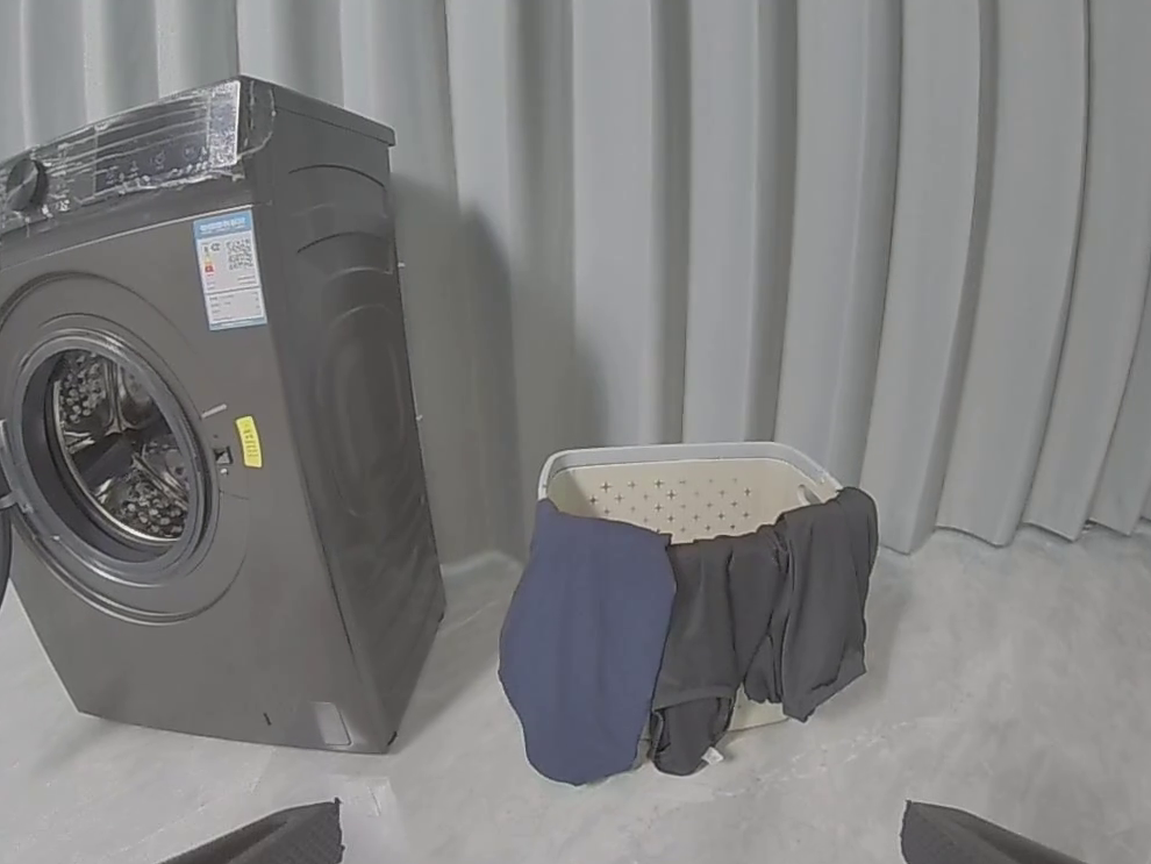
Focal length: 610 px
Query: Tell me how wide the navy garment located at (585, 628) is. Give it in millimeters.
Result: around 197 millimeters
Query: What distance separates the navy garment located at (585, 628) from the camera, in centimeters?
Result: around 67.1 centimeters
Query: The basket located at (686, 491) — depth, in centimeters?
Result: around 92.1 centimeters
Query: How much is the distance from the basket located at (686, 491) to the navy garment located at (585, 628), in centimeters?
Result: around 33.1 centimeters
